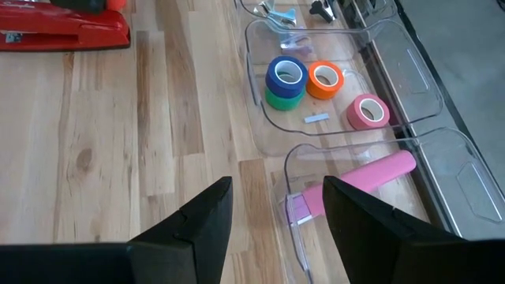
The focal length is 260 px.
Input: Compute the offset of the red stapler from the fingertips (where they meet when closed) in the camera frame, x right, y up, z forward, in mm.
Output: (-305, 178, 243)
